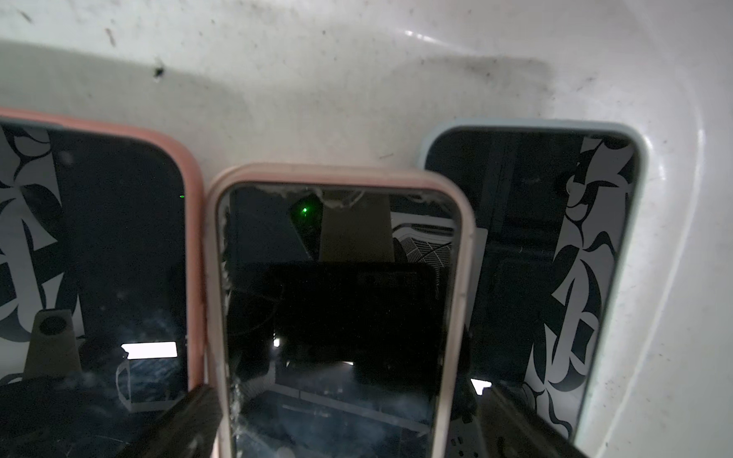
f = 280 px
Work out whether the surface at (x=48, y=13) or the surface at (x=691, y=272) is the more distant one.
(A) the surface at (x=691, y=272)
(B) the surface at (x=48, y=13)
A

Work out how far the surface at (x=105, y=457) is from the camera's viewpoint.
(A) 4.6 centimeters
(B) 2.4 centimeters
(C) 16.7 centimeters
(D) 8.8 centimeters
D

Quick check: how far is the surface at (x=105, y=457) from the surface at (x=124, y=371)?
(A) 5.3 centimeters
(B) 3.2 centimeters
B

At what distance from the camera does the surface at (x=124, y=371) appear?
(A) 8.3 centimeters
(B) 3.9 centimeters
A

